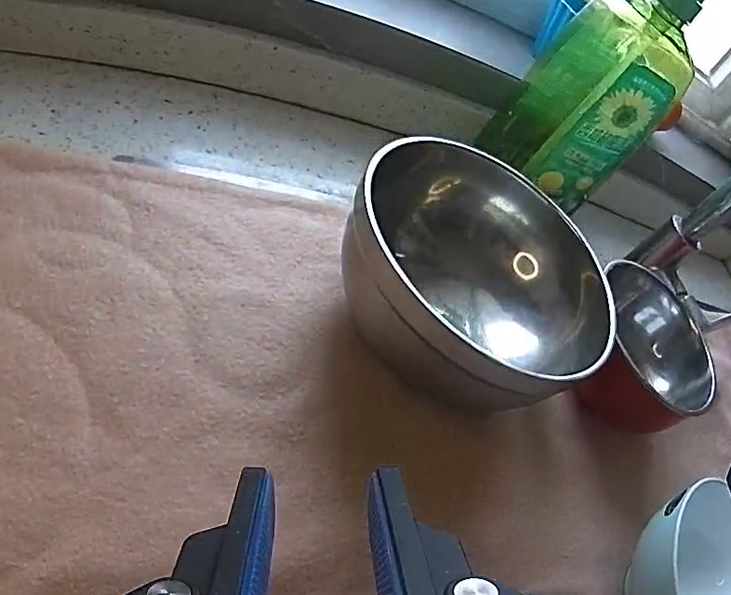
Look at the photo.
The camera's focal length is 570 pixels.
Comparing how far the spot at pixel (x=17, y=584) and the spot at pixel (x=572, y=266) are from the camera, the farther is the spot at pixel (x=572, y=266).
Measured from the camera, the spot at pixel (x=552, y=520) is 275 millimeters away.
The spot at pixel (x=414, y=426) appears at a camera distance of 269 millimeters.
The spot at pixel (x=163, y=202) sits 278 millimeters from the camera.
